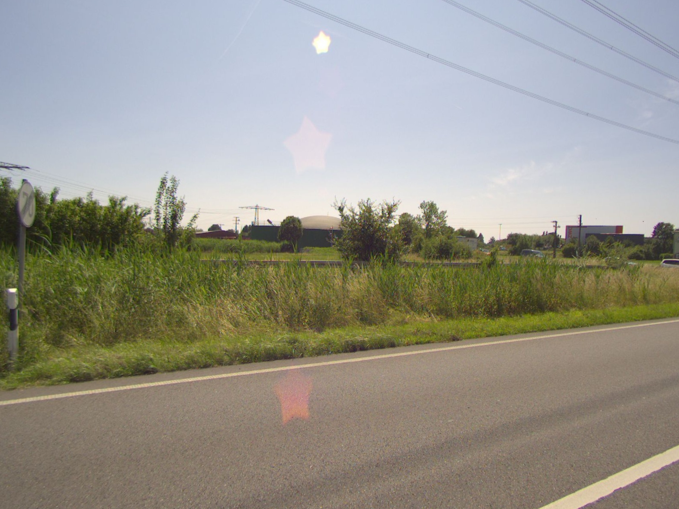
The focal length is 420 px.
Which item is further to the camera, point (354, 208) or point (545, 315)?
point (354, 208)

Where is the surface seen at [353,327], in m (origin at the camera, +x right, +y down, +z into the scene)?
(0.26, 1.34, 8.02)

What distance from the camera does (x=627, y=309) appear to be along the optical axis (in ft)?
42.2

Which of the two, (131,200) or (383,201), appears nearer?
(131,200)

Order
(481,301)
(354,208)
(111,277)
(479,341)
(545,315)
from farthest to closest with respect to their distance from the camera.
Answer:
(354,208) > (481,301) > (545,315) > (111,277) > (479,341)

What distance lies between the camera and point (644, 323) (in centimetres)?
1100

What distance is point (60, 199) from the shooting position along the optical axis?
13550 millimetres

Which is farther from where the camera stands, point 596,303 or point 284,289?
point 596,303

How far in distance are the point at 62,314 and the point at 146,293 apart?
1419 millimetres

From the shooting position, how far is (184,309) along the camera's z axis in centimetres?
815

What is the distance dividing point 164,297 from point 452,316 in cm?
707

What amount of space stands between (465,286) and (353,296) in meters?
3.34

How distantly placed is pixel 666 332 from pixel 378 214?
12.6 m

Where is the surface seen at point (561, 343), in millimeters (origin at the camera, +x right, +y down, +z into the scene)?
(4066, 1572, 7968)

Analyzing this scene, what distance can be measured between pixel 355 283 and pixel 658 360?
228 inches

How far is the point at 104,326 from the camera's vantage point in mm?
7106

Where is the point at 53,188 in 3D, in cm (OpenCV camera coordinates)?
(-945, -209, 1357)

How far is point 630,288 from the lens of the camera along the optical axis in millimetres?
16896

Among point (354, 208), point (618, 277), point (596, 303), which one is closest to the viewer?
point (596, 303)

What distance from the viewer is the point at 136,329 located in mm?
7336

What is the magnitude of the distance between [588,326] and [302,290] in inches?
265

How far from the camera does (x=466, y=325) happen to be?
9.35 meters

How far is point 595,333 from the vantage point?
925 centimetres
